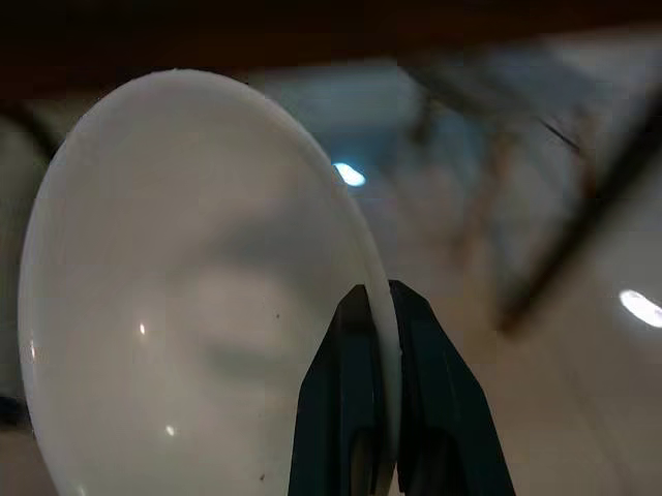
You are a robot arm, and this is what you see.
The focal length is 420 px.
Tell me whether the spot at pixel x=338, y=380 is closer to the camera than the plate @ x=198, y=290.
yes
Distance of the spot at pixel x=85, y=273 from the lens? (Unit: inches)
5.6 inches, roughly.
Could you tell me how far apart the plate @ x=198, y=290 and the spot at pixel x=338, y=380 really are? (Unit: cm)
Approximately 8.6 centimeters.
